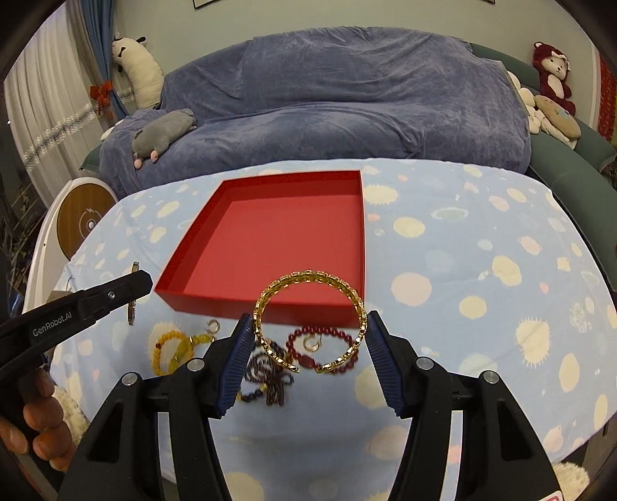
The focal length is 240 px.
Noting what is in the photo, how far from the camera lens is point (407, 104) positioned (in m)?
0.906

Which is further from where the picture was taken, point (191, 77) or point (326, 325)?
point (191, 77)

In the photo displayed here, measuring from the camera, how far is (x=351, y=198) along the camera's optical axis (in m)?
0.378

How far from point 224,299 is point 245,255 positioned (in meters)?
0.115

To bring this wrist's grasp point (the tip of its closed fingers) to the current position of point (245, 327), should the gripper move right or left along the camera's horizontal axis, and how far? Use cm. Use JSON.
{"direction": "left", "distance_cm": 3.0}

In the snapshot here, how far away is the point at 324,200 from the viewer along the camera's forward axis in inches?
15.21

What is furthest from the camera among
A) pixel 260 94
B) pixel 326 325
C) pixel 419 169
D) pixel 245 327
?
pixel 260 94

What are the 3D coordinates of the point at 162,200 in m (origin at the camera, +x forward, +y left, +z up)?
(0.509, 0.371, 0.148)

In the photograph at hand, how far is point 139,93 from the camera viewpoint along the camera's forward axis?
1139 mm

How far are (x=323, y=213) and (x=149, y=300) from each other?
30.1 cm

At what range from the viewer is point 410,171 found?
0.426 meters

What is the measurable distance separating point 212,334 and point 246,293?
66mm

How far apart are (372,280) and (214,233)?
259mm

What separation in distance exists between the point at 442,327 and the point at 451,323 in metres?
0.012

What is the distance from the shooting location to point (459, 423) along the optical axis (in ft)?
0.476

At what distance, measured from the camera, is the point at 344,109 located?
881 millimetres

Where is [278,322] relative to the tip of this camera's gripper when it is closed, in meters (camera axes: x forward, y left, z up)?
(0.114, 0.033, -0.029)

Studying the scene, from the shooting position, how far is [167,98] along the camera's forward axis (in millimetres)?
1182

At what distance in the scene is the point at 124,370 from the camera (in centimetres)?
22.0

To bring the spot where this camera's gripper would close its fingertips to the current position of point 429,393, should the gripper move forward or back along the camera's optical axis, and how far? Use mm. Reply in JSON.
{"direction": "back", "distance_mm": 71}

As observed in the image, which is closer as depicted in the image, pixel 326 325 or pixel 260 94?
pixel 326 325

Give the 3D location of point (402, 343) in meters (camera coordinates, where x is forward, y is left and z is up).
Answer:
(0.087, -0.037, -0.034)

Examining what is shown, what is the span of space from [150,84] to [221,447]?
2098 mm

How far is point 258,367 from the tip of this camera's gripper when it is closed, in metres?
0.126

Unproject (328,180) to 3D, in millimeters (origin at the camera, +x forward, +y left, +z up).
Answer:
(372, -31, 128)

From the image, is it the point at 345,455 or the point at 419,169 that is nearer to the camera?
the point at 345,455

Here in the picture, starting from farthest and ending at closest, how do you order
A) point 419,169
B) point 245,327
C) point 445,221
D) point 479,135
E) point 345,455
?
point 479,135 > point 419,169 > point 445,221 > point 345,455 > point 245,327
